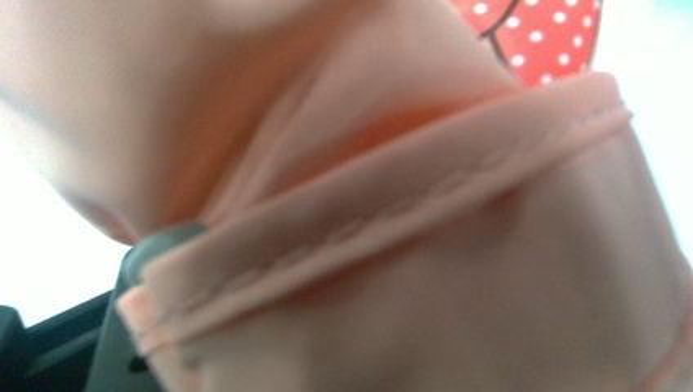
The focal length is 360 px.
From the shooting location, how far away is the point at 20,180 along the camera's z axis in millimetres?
109

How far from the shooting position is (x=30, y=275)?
104mm

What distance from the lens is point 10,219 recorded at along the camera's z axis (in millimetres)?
107

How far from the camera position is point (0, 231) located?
106 millimetres

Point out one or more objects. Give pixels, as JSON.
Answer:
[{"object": "pink cuff hem", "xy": [396, 209]}]
